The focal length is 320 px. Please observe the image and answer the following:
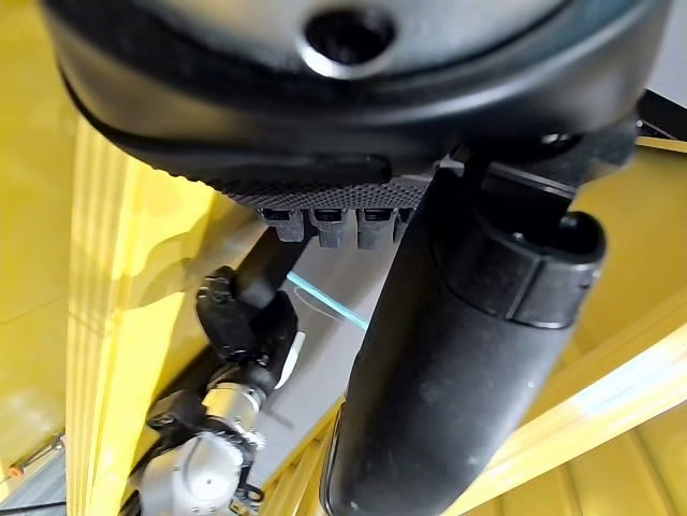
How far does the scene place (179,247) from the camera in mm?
344

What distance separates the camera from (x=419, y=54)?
0.144 ft

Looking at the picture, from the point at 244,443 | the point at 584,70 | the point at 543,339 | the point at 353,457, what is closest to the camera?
the point at 584,70

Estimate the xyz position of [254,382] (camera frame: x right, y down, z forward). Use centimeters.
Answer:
(-11.4, 11.9, 35.3)

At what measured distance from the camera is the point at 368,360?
89mm

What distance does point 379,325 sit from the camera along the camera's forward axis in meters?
0.086

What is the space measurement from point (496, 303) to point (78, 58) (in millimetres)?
80

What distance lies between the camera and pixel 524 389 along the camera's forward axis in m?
0.072

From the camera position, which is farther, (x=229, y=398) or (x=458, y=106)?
(x=229, y=398)

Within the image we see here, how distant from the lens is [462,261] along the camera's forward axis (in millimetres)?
62

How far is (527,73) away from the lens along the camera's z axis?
0.146ft

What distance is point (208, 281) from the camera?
0.339 metres

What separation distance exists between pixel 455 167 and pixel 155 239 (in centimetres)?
31.2

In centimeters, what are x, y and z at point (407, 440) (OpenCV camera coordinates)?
(1.2, 4.2, 8.1)

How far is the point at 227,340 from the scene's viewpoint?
0.350m

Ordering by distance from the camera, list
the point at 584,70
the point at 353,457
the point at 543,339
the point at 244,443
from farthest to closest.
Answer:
the point at 244,443, the point at 353,457, the point at 543,339, the point at 584,70

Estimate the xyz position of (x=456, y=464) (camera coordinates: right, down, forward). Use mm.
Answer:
(24, 48, 81)

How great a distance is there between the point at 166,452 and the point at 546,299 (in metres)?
0.345

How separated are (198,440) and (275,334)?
0.123 metres

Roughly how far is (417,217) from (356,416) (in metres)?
0.057

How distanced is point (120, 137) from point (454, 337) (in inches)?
2.98

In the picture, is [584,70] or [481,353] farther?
[481,353]
